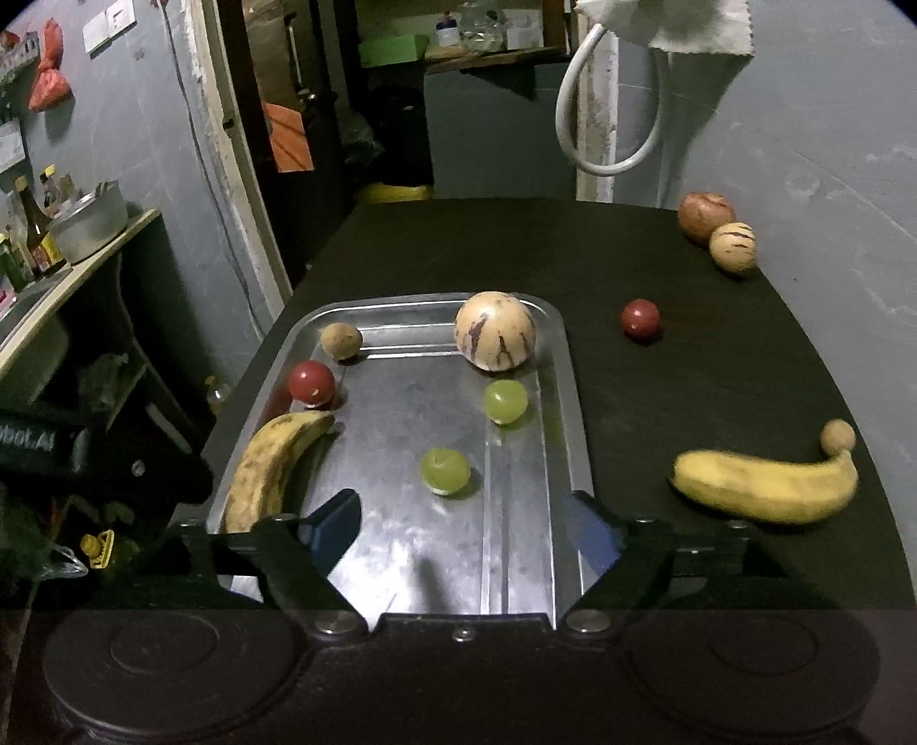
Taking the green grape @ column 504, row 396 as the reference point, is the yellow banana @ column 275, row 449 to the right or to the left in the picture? left
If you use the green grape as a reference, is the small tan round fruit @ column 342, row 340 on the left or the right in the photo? left
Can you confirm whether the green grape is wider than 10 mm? yes
